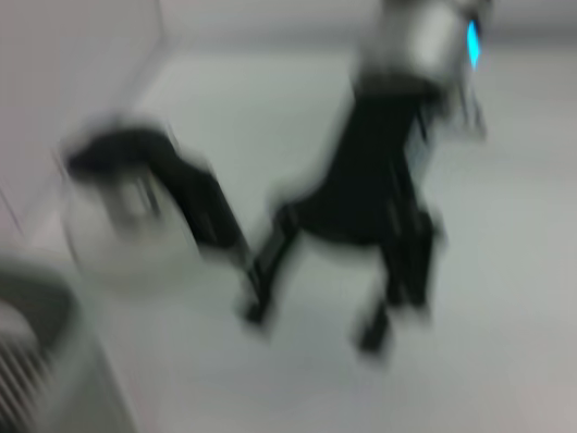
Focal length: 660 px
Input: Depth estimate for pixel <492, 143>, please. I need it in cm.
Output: 64.0
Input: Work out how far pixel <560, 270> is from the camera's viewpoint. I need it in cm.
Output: 50.7
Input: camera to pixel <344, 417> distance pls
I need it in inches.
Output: 16.9
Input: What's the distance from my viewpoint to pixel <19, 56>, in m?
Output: 0.585
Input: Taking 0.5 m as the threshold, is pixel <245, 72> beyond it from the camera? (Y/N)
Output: Y
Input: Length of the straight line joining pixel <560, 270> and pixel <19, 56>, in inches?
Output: 19.0
